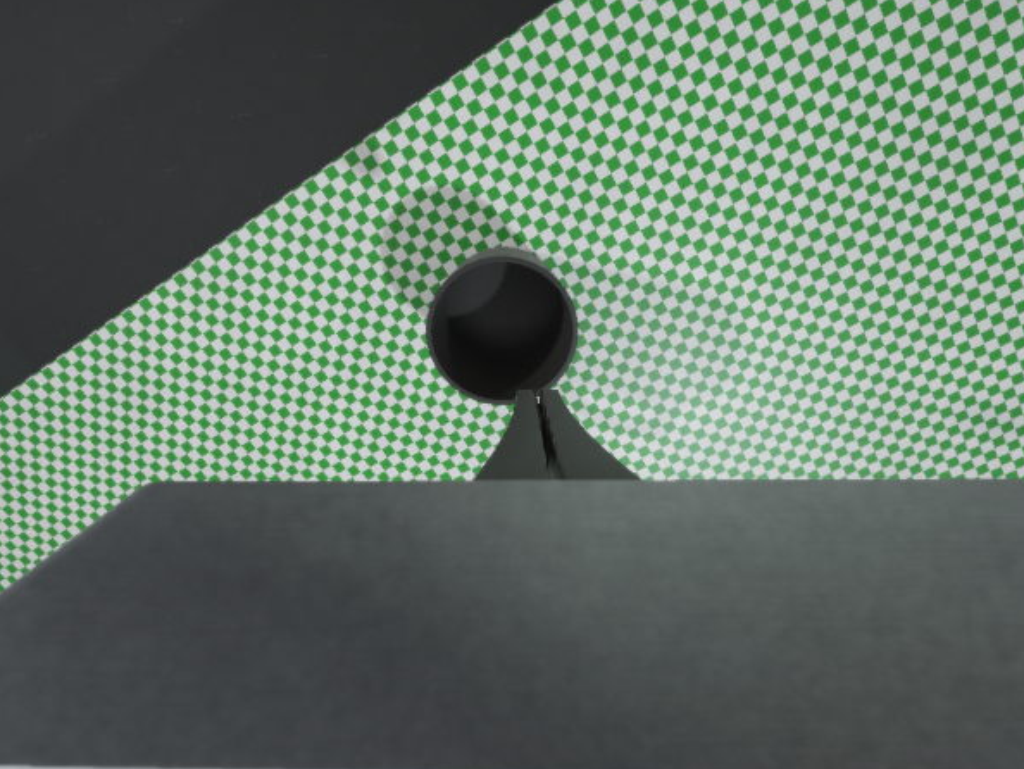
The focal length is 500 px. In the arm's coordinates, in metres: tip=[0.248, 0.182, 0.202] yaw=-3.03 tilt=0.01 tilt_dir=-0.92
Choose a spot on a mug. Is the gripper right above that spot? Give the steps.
Mug: pixel (502, 326)
Where the gripper would land: (522, 309)
Error right in the picture ≈ -0.013 m
Error up in the picture ≈ -0.012 m
Picture right, in the arm's axes = (cos(yaw), sin(yaw)) = (cos(-3.03), sin(-3.03)) = (-0.994, -0.111)
Picture up, in the arm's axes = (-sin(yaw), cos(yaw)) = (0.111, -0.994)
Move = error right × picture right + error up × picture up = -0.013 × (-0.994, -0.111) + (-0.012) × (0.111, -0.994) = (0.012, 0.013) m
Target = tip + move = (0.248, 0.182) + (0.012, 0.013) = (0.260, 0.195) m
Length of the move = √(0.012² + 0.013²) = 0.018 m
Lined up (within 0.02 m)? 0.018 < 0.02, so yes
